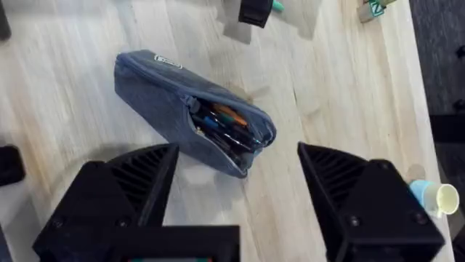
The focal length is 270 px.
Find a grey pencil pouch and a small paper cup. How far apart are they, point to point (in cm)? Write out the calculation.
Grey pencil pouch: at (182, 109), depth ≈ 32.1 cm
Small paper cup: at (434, 196), depth ≈ 49.1 cm
Offset in the image plane ≈ 45.6 cm
Depth offset = 49.1 - 32.1 = 17.0 cm
Total distance = √(offset in the image plane² + depth offset²) = √(45.6² + 17.0²) = 48.7 cm
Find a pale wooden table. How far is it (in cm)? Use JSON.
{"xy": [327, 95], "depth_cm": 48.6}
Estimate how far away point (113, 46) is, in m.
0.37
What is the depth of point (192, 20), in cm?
40.6
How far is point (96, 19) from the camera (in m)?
0.36
